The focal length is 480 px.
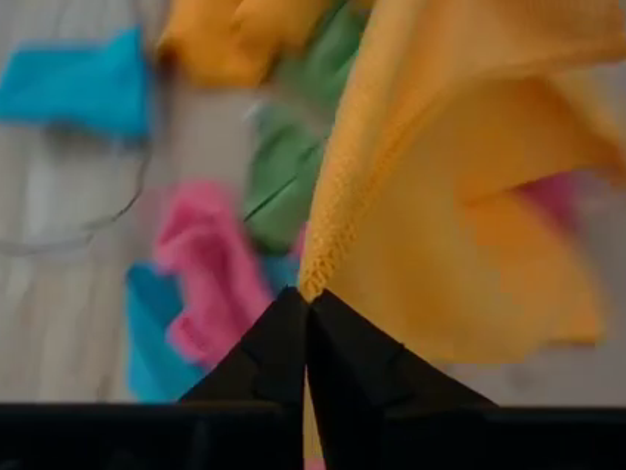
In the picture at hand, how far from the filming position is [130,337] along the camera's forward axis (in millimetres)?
365

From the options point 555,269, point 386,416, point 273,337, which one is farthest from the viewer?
point 555,269

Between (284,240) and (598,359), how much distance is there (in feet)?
0.831

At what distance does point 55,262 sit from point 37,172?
0.316 feet

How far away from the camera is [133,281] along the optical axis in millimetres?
388

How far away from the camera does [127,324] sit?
1.214 feet

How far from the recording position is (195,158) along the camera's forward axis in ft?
1.437

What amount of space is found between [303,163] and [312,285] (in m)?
0.312

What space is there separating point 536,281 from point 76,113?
0.409m

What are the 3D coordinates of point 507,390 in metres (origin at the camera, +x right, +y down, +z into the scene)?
(0.145, 0.117, 0.374)

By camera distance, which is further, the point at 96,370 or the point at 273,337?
the point at 96,370

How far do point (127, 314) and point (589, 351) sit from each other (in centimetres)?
35.9

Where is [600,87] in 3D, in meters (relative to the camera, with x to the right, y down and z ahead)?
(0.252, -0.130, 0.443)

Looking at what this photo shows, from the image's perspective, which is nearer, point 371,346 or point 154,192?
point 371,346

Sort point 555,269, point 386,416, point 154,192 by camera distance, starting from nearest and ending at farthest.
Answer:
point 386,416, point 555,269, point 154,192

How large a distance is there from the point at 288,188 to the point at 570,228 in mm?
233

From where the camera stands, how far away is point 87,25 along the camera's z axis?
0.489m

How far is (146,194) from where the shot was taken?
1.408ft

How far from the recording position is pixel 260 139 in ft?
1.442

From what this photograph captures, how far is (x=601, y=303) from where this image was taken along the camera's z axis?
15.34 inches

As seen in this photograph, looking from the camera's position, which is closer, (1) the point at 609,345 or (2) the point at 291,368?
(2) the point at 291,368

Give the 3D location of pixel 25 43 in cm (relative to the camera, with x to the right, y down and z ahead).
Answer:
(-31.1, -20.8, 48.7)

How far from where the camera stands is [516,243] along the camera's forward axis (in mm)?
370
